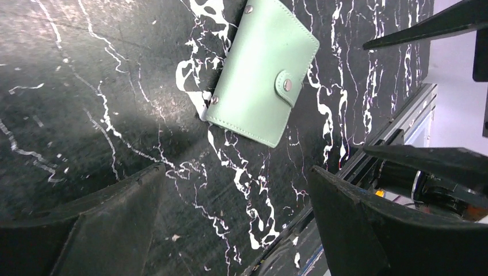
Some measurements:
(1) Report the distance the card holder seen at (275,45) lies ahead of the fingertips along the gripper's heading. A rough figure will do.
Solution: 0.10m
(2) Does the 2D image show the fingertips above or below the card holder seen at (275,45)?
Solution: below
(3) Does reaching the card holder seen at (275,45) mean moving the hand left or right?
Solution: right
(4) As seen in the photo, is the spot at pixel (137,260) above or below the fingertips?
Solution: below
